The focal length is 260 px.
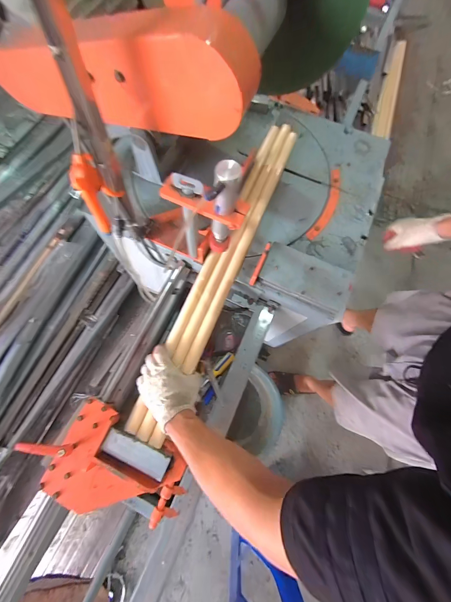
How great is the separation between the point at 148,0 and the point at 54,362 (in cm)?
134.2

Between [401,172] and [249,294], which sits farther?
[401,172]

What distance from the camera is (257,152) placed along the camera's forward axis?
74.2 centimetres

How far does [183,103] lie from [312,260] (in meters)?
0.434

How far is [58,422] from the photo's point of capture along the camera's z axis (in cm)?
117.8

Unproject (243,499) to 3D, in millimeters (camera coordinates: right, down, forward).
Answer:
(18, 204, 283)

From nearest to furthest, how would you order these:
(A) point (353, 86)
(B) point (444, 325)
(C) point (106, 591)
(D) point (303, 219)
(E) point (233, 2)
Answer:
(E) point (233, 2) → (B) point (444, 325) → (D) point (303, 219) → (C) point (106, 591) → (A) point (353, 86)

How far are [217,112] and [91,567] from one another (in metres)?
1.594

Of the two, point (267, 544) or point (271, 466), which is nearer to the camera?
point (267, 544)

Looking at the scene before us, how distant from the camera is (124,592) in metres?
1.061

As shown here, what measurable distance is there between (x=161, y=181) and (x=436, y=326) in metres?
0.744

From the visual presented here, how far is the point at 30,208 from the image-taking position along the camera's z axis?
1.289 meters

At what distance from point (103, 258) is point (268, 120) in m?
0.940

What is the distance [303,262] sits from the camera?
25.08 inches

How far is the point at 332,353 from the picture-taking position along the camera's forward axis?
129.0 centimetres

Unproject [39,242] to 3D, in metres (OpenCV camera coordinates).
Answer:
(-0.967, -0.307, 1.287)

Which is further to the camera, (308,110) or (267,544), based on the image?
(308,110)

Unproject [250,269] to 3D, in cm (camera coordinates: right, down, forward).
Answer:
(6.0, -8.0, 65.1)

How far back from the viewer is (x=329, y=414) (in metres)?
1.188

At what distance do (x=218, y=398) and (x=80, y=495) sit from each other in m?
0.324

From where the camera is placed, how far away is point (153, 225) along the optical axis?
65.8cm

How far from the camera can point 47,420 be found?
3.745 ft

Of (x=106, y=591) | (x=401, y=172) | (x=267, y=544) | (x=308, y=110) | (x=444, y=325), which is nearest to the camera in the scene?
(x=267, y=544)
